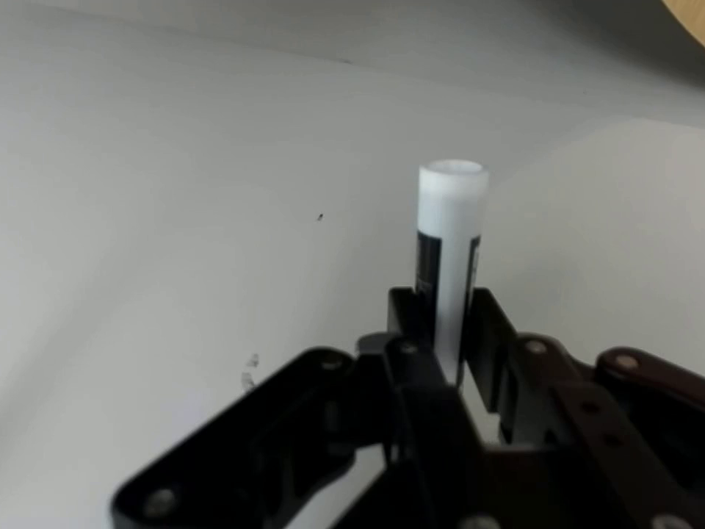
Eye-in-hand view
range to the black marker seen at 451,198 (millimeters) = 141
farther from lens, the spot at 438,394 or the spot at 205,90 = spot at 205,90
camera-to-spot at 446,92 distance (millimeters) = 490
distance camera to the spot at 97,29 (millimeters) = 499
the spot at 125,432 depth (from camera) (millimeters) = 202
